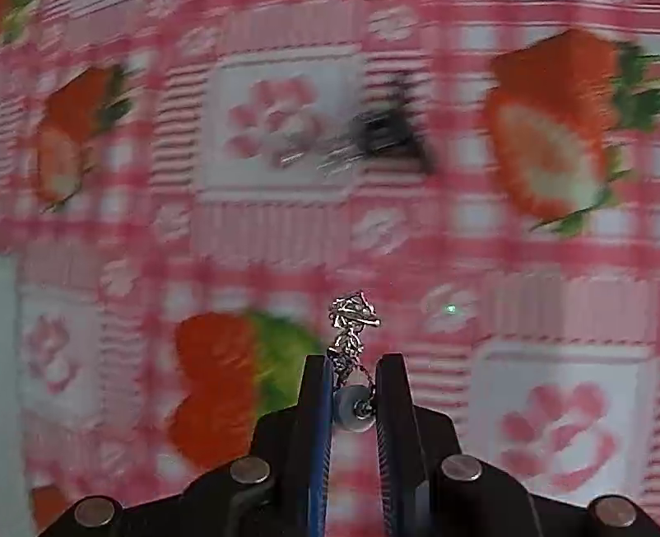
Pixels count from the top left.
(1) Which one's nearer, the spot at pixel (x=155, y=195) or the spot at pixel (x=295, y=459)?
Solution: The spot at pixel (x=295, y=459)
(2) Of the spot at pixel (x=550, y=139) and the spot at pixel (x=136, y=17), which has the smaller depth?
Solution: The spot at pixel (x=550, y=139)
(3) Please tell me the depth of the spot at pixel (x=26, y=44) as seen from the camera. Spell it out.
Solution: Twenty-eight centimetres
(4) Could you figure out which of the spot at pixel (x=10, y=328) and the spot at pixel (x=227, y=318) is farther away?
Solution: The spot at pixel (x=10, y=328)
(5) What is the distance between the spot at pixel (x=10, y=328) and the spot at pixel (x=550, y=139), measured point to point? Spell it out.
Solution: Thirty centimetres
